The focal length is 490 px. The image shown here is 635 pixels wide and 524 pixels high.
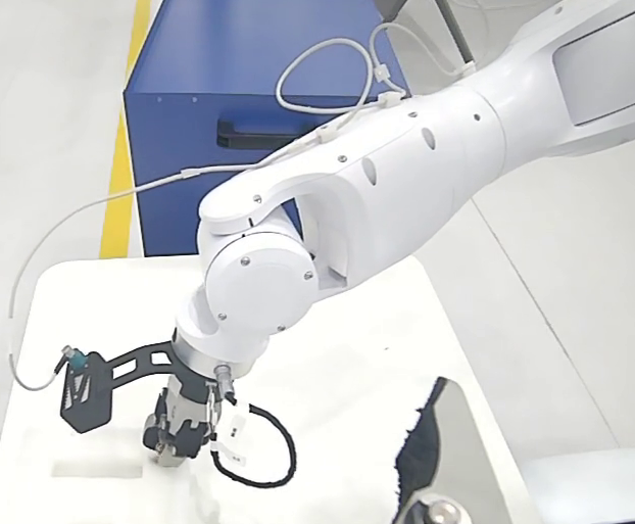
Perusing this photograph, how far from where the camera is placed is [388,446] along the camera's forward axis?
57.7cm

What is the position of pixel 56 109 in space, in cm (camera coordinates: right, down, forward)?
(-122.6, -75.5, 226.7)

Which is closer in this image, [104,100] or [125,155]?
[125,155]

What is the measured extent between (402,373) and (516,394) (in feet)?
3.133

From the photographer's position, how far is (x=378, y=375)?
65.6 cm

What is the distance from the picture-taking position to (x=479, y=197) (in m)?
2.172

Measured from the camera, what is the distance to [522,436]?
1.384 m

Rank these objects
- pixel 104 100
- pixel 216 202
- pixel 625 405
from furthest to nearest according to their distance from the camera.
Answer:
1. pixel 104 100
2. pixel 625 405
3. pixel 216 202

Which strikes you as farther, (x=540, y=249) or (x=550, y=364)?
(x=540, y=249)

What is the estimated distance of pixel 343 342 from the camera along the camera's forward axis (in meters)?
0.689

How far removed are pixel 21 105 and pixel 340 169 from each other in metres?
2.519

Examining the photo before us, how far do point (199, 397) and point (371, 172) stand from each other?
21.8 cm

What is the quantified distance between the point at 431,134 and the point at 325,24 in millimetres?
710

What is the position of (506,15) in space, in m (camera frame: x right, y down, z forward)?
(1.168, -1.543, 3.762)

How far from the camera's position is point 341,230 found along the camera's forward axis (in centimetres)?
35.7

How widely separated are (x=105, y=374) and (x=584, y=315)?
5.646ft

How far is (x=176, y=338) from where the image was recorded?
1.263 feet

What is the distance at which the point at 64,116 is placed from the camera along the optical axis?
2.234 m

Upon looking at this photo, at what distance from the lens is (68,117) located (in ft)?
7.300

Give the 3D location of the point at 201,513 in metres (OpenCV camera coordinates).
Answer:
(-0.114, 0.262, 0.471)

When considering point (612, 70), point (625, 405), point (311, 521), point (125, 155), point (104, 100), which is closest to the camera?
point (612, 70)

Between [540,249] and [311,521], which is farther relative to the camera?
[540,249]

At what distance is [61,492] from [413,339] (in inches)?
19.51
